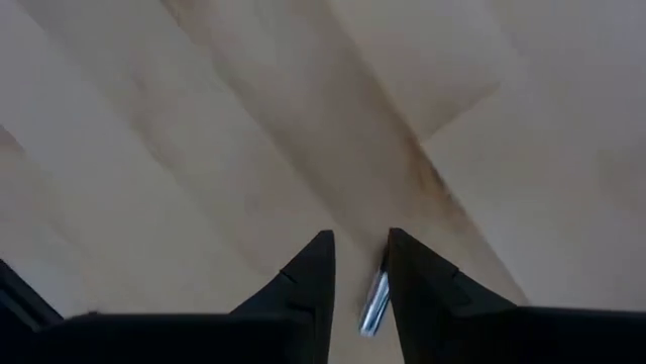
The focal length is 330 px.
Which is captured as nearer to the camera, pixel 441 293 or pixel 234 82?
pixel 441 293

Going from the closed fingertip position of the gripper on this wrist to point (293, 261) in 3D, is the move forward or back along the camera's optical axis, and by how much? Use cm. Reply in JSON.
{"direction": "back", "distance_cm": 3.1}

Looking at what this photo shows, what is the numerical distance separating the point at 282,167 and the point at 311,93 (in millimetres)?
32

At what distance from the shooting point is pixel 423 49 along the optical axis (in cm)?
11.7

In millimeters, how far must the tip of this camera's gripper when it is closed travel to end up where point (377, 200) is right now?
29

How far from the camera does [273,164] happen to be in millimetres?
135

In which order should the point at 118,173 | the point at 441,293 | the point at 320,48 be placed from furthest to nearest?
the point at 118,173, the point at 320,48, the point at 441,293

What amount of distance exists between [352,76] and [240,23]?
4.6 centimetres

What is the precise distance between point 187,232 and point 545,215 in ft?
0.494

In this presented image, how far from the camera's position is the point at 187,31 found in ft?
0.409

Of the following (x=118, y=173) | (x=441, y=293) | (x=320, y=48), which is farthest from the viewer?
(x=118, y=173)

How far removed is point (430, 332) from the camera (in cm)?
6.9

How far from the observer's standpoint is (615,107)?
0.377ft

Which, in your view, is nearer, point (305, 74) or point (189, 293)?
point (305, 74)

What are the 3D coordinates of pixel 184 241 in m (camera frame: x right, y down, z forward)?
(-0.065, 0.026, 0.150)

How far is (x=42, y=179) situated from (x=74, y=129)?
31 millimetres

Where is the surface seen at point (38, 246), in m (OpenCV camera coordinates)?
(-0.142, 0.031, 0.161)

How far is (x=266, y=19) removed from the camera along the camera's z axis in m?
0.120

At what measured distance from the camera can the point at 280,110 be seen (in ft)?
0.422

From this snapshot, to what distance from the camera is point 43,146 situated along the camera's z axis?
0.145 m

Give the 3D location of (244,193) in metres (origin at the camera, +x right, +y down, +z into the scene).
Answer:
(-0.034, 0.004, 0.140)

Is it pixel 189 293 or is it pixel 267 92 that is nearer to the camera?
pixel 267 92

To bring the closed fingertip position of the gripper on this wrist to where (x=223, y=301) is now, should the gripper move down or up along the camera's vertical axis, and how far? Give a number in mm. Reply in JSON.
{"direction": "down", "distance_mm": 38}

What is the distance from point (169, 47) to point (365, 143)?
8.5cm

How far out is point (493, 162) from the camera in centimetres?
12.5

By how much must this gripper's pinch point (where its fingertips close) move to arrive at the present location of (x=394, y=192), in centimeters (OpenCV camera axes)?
(1.7, -1.5, 2.3)

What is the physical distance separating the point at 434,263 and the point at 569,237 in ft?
0.291
